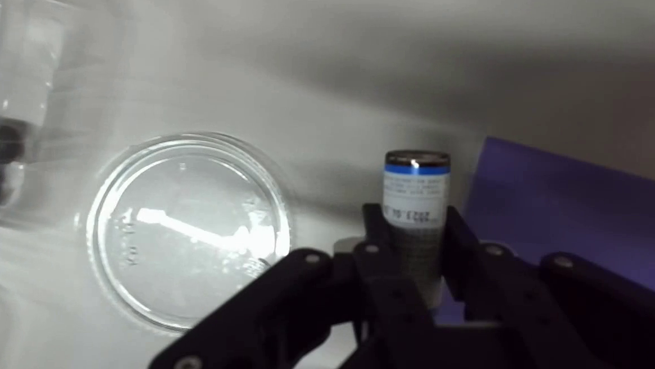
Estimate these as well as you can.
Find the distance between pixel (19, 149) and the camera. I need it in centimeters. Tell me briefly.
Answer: Approximately 24cm.
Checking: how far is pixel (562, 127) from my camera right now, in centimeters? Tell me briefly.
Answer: 24cm, roughly.
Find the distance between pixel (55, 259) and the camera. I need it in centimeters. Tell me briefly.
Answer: Around 25cm.
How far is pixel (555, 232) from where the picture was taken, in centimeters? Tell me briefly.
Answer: That's 25cm.
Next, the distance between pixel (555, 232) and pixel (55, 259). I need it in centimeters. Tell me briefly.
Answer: Somewhere around 30cm.
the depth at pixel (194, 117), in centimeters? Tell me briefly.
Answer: The camera is 24cm from pixel (194, 117).
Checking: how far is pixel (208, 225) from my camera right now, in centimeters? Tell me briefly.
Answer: Its depth is about 25cm.
